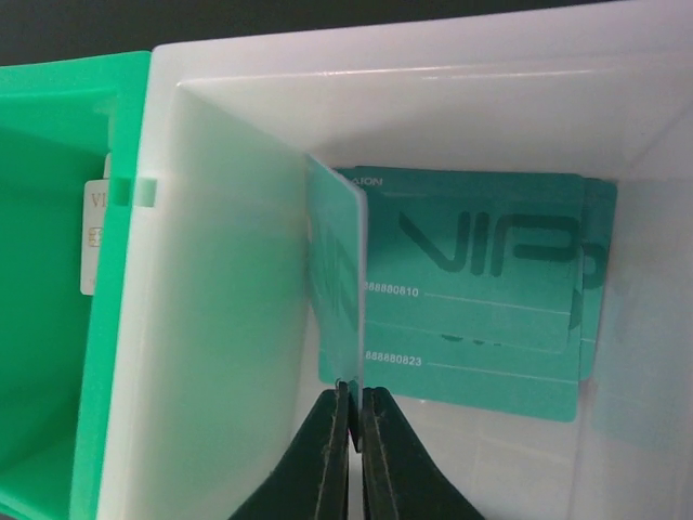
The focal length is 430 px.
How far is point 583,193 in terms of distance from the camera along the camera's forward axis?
126 mm

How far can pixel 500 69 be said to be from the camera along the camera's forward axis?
73 millimetres

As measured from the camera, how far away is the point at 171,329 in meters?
0.104

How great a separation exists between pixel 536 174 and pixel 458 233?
30 millimetres

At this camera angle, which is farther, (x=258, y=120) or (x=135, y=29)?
(x=135, y=29)

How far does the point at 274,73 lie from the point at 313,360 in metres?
0.108

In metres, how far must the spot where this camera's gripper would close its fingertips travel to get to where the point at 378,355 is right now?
0.056

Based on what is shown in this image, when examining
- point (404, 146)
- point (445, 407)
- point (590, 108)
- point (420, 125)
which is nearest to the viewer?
point (590, 108)

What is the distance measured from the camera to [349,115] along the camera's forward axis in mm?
102

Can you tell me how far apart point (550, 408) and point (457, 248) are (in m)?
0.057

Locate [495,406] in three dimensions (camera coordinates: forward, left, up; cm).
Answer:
(13.6, -4.9, -4.7)

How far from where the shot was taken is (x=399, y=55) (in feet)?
0.255

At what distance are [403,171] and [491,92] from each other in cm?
6.8

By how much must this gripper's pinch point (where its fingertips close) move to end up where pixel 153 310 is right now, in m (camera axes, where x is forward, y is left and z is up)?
(0.005, 0.048, 0.022)

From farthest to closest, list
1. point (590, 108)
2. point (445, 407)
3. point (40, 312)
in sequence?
point (40, 312) → point (445, 407) → point (590, 108)

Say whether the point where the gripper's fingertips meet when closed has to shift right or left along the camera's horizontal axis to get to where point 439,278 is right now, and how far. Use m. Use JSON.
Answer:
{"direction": "right", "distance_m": 0.030}

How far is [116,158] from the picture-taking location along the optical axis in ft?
0.344

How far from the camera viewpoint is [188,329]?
0.358 feet

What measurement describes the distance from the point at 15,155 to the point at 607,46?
0.680ft

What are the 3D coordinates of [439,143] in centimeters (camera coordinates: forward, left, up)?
(11.3, -2.6, 3.2)

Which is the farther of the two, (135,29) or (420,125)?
(135,29)

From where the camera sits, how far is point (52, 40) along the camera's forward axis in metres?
0.244

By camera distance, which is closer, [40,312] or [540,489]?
[540,489]

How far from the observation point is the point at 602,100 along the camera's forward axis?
0.076m

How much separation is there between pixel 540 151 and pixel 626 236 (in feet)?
0.115

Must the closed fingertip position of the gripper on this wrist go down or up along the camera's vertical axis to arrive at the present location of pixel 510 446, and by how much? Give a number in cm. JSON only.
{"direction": "down", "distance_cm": 2.7}

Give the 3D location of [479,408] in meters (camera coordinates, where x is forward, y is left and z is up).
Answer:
(0.140, -0.045, -0.049)
